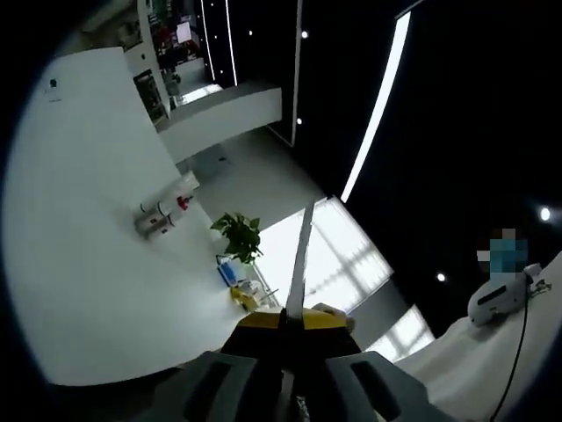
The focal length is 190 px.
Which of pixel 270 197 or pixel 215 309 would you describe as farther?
pixel 270 197

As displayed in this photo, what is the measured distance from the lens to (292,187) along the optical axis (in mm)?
3207

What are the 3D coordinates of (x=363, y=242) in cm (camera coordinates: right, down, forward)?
(123.0, 31.5, 289.0)

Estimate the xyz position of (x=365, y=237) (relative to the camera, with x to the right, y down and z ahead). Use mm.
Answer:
(1277, 246, 2928)

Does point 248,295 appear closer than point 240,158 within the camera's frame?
Yes

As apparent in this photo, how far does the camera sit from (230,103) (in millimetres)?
2263

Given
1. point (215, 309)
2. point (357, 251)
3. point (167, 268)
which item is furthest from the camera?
point (357, 251)

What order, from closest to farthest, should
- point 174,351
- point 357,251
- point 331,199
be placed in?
point 174,351 < point 357,251 < point 331,199

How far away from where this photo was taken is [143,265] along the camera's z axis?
0.289 metres

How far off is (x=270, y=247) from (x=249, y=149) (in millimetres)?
2044

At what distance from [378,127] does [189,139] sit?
8.464 feet

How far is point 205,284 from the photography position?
2.073 ft

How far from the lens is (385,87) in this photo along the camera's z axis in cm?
115.4

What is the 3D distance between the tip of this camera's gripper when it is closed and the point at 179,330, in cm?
32.4

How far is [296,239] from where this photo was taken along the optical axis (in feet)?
9.354

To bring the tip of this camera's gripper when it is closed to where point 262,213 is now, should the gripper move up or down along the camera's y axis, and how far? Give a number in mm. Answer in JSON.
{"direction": "up", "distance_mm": 208}

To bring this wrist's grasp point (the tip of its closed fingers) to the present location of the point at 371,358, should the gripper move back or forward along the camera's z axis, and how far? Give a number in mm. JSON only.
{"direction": "back", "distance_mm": 77}

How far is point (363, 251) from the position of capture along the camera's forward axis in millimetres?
2824

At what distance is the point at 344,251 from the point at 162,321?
9.162 feet

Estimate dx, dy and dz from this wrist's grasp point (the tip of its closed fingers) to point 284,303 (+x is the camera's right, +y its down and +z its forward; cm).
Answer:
(-7.2, 106.6, 228.8)

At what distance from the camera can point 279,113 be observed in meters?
2.918

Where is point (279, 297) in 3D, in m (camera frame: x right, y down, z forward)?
(-0.136, 1.037, 2.449)

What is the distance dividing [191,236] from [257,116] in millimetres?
2680

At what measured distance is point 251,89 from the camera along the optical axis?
2.414 meters

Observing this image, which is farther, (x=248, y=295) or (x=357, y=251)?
(x=357, y=251)

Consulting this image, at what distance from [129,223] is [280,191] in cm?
290.9

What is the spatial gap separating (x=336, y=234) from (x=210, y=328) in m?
2.682
